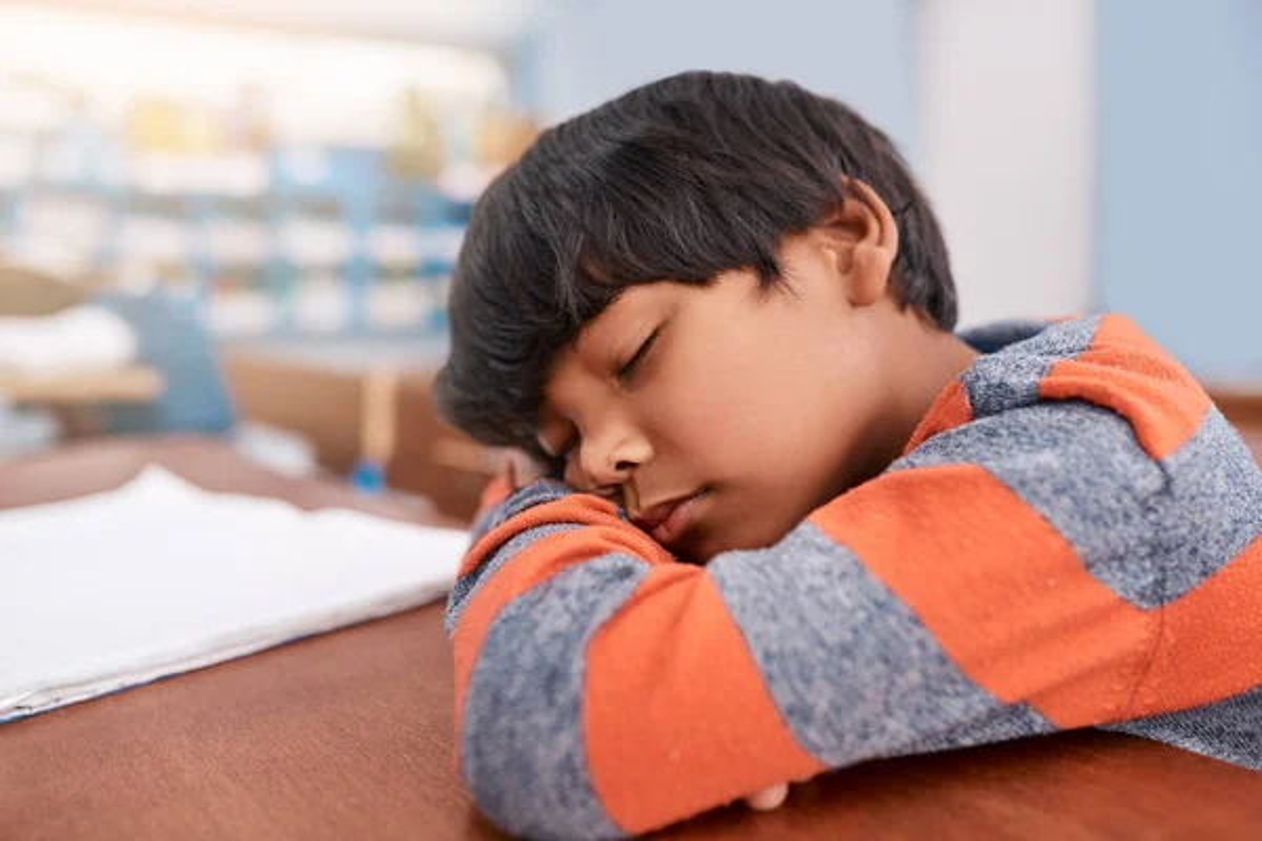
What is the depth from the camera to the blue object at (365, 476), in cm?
129.6
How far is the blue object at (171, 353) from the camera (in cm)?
119.3
